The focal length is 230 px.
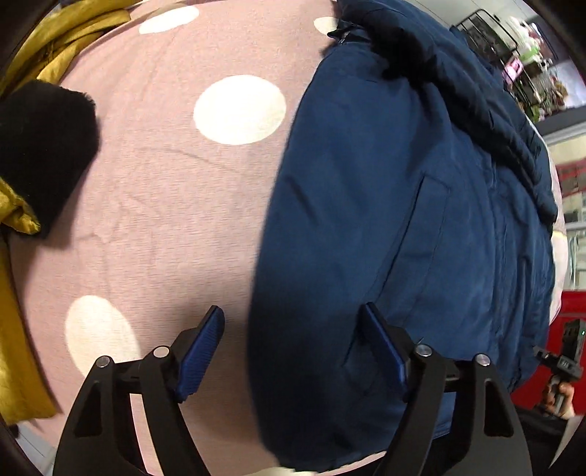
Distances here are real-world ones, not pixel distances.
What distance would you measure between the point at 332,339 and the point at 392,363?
0.05m

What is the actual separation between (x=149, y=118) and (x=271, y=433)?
8.84 inches

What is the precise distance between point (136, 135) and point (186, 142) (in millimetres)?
40

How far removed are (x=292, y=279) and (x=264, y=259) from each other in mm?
19

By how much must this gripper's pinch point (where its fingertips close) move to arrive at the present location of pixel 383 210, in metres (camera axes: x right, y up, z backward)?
(0.058, 0.056, -0.003)

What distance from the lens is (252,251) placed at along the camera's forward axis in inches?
4.84

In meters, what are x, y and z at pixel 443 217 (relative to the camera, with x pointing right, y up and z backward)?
(0.114, 0.020, -0.141)

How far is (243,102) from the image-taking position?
13.0 centimetres

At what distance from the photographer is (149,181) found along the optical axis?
0.11 m

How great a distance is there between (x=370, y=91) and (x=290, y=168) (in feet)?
0.35

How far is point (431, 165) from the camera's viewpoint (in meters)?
0.14

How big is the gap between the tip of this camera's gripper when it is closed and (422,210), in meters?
0.11

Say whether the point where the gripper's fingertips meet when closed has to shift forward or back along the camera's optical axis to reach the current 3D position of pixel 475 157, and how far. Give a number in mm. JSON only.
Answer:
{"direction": "forward", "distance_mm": 37}

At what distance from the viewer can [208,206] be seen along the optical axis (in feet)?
0.39

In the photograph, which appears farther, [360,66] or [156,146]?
[360,66]

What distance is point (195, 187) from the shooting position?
0.12 m

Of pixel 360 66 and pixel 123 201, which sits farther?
pixel 360 66

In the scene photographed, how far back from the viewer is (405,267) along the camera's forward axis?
13.2cm

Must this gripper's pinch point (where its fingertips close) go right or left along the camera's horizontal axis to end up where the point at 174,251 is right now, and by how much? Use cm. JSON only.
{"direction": "left", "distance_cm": 6.5}

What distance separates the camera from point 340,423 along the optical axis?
0.366 ft

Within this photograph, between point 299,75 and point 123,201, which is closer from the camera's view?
point 123,201

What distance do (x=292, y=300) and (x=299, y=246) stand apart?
1.17 inches

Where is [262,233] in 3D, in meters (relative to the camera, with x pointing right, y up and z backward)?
(-0.017, 0.006, -0.126)

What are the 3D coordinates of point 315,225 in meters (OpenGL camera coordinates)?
(0.013, 0.010, -0.125)

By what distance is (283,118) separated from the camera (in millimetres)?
136
